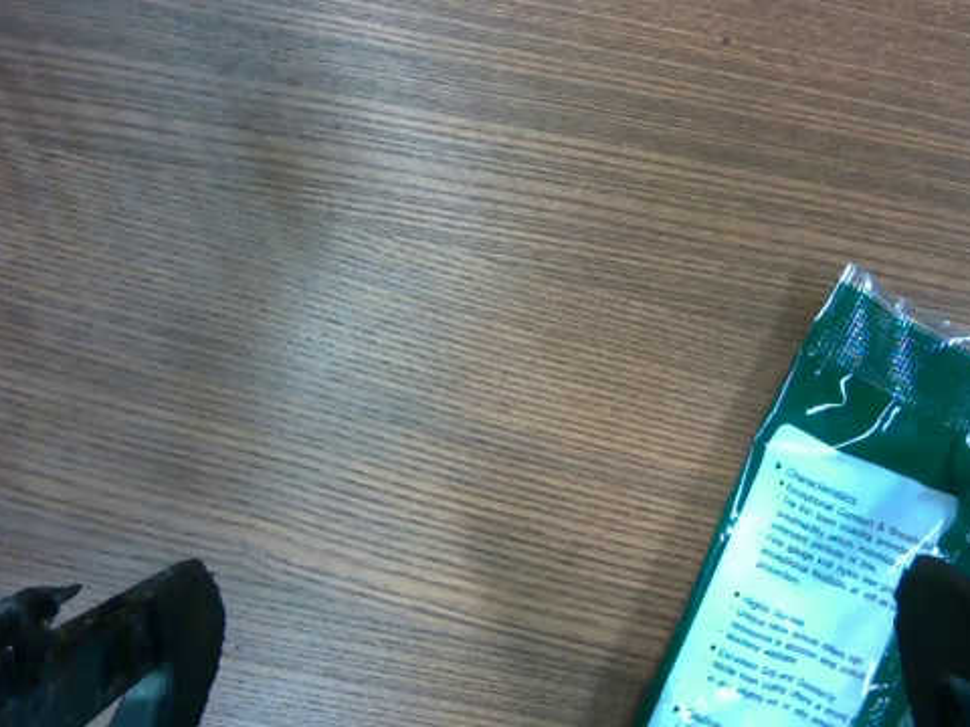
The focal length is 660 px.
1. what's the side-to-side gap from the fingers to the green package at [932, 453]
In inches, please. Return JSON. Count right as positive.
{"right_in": 3.9}
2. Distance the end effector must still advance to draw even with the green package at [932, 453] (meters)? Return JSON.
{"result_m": 0.076}
